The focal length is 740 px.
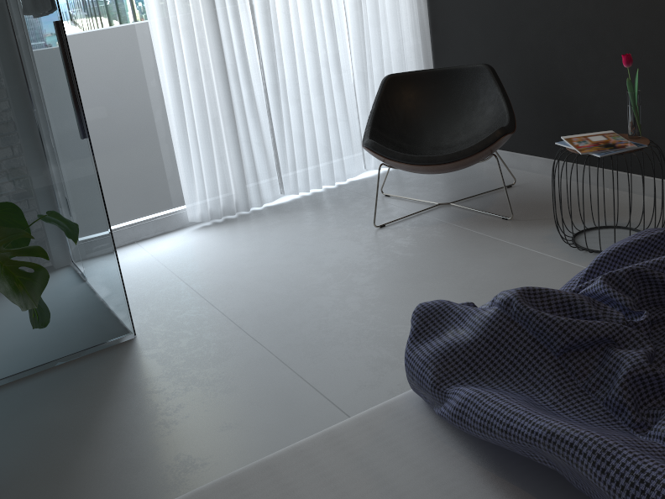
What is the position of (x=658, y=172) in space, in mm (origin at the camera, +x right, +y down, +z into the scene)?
(1575, -375, 3658)

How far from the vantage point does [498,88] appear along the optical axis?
3.94 metres

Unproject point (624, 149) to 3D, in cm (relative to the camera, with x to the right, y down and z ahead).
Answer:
(116, -40, 300)

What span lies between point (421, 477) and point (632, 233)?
2.37 m

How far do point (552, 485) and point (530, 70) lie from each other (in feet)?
10.8

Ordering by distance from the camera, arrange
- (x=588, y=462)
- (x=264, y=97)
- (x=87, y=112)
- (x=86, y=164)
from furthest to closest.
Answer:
(x=264, y=97), (x=87, y=112), (x=86, y=164), (x=588, y=462)

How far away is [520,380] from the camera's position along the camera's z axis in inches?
53.7

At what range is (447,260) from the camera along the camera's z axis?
3332 millimetres

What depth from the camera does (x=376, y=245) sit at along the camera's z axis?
361cm

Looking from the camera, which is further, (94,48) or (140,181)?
(140,181)

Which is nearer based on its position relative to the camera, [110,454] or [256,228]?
[110,454]

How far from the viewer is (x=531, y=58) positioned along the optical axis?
13.5ft

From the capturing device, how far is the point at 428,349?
4.84 ft

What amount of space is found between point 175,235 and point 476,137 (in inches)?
68.6

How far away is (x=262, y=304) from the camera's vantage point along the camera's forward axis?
3.15 meters

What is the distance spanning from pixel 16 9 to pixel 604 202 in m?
2.61

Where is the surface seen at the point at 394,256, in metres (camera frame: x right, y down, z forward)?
(0.28, 0.03, 3.45)

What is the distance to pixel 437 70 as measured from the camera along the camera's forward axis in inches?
163

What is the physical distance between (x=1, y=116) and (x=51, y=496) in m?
1.30

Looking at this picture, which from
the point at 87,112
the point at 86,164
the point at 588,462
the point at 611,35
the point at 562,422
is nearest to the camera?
the point at 588,462

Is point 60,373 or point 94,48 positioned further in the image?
point 94,48

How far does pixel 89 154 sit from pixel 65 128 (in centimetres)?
13

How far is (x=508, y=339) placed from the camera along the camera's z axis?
55.3 inches
